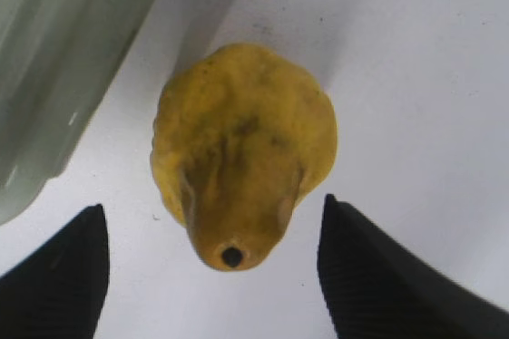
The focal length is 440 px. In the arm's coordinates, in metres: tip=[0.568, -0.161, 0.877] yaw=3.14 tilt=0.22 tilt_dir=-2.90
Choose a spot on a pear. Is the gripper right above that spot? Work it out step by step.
Pear: pixel (241, 146)
Spot straight below the gripper: (216, 232)
Offset right in the picture ≈ 0.012 m
Offset up in the picture ≈ 0.018 m
Picture right, in the arm's axes = (cos(yaw), sin(yaw)) = (cos(3.14), sin(3.14)) = (-1.000, 0.002)
Picture up, in the arm's axes = (-sin(yaw), cos(yaw)) = (-0.002, -1.000)
Move = offset right × picture right + offset up × picture up = 0.012 × (-1.000, 0.002) + 0.018 × (-0.002, -1.000) = (-0.012, -0.018) m
Goal = tip + move = (0.568, -0.161) + (-0.012, -0.018) = (0.556, -0.179) m
Length of the move = √((-0.012)² + (-0.018)²) = 0.022 m
Lined up (within 0.02 m)? 0.022 ≥ 0.02, so no
